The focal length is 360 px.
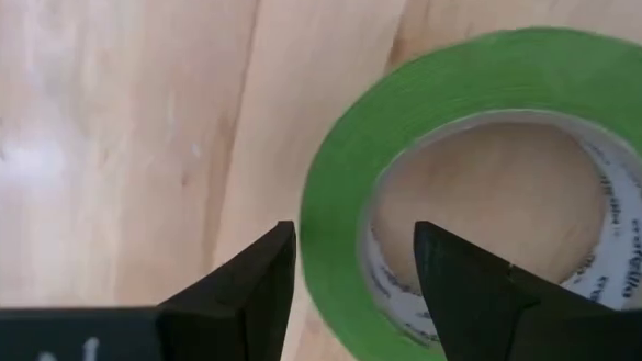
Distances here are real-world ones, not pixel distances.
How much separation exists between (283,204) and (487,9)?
9.7 centimetres

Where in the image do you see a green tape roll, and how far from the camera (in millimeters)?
(487, 185), 124 millimeters

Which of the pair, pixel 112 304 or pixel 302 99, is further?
pixel 112 304

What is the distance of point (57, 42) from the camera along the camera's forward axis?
140 mm

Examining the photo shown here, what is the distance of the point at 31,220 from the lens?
17.5 cm

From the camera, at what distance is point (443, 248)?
0.280ft

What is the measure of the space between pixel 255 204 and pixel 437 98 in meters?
0.083

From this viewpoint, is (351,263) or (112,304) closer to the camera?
(351,263)

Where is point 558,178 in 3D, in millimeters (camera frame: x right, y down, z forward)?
(80, -1, 118)

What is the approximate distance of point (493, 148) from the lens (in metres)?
0.119

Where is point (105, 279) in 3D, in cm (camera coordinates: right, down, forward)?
(-10.7, 4.9, 17.8)

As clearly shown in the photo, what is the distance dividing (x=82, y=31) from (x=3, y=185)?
93 mm

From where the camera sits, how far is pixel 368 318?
0.118 m

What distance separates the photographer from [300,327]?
0.532 feet

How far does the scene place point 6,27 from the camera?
14.3cm

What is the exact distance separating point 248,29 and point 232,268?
86mm

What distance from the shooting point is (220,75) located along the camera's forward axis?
0.131m

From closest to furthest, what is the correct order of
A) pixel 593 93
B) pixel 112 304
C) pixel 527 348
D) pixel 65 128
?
1. pixel 527 348
2. pixel 593 93
3. pixel 65 128
4. pixel 112 304
